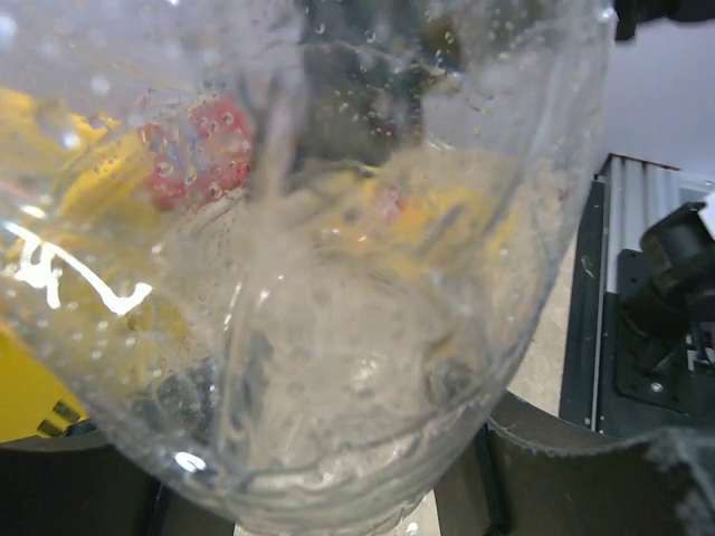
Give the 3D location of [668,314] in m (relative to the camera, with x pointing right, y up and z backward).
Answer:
(0.300, -0.042, -0.425)

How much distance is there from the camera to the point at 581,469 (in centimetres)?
4.3

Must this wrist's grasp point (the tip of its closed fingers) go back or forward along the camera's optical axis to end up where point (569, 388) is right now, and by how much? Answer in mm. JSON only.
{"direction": "forward", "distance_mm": 297}

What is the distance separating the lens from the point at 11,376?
0.271m

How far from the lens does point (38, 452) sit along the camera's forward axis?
4.5 cm

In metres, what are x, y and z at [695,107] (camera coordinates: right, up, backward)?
(0.432, 0.214, -0.562)

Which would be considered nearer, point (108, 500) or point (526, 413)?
point (108, 500)

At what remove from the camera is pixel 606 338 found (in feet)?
1.555

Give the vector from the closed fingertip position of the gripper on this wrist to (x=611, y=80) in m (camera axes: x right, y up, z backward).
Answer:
(0.337, 0.279, -0.426)

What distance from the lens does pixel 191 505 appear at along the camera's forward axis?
0.084 metres

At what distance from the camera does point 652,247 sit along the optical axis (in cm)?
40.2

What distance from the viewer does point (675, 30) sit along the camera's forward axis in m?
0.508

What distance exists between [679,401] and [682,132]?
38.0cm

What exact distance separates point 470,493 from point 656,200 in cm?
66.3

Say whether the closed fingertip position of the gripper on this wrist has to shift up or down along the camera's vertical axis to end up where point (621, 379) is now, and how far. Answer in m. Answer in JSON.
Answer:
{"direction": "down", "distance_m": 0.085}

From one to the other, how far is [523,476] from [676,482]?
0.023 meters

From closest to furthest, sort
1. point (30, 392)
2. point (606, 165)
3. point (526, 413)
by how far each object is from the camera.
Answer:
point (526, 413) < point (30, 392) < point (606, 165)

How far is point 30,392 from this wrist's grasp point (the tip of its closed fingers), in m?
0.267

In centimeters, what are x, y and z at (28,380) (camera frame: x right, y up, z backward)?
(-22.3, -7.2, -28.5)

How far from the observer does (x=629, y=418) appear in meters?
0.420

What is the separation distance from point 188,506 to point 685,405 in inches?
19.47

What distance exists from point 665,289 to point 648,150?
0.335 metres

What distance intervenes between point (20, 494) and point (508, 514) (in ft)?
0.196

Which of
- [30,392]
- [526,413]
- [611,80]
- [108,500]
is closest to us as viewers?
[108,500]

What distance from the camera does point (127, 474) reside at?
0.201 feet

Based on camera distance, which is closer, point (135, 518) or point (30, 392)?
point (135, 518)
